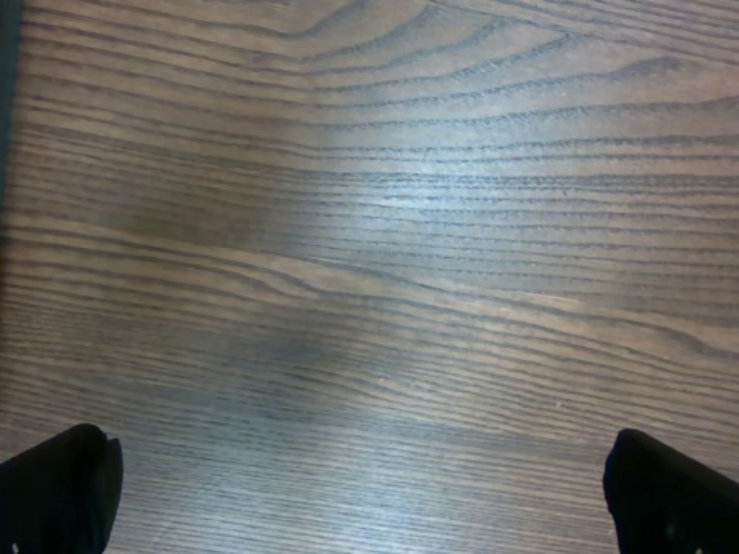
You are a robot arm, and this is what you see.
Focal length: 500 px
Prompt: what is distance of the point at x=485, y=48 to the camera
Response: 0.23 metres

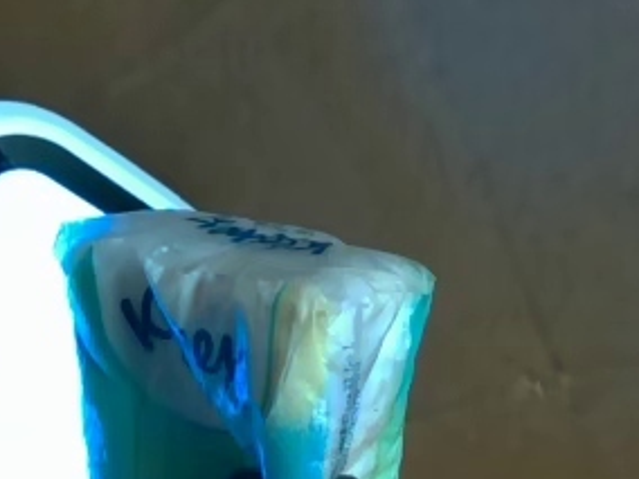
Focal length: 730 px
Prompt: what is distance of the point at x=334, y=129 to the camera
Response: 0.21 metres

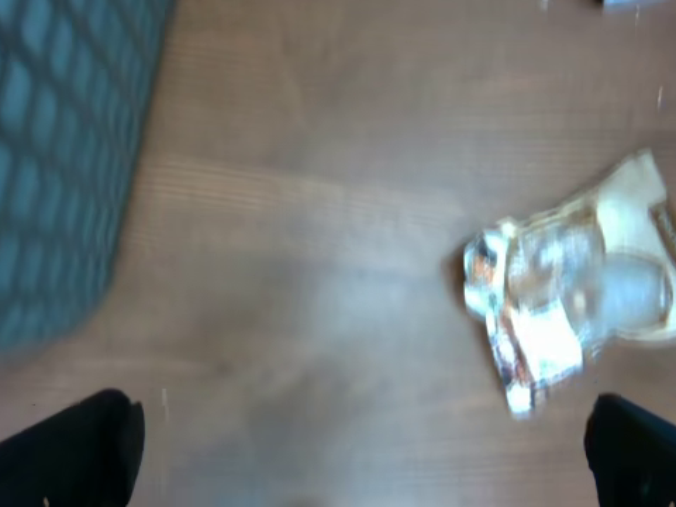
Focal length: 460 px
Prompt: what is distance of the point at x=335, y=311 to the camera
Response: 0.38 metres

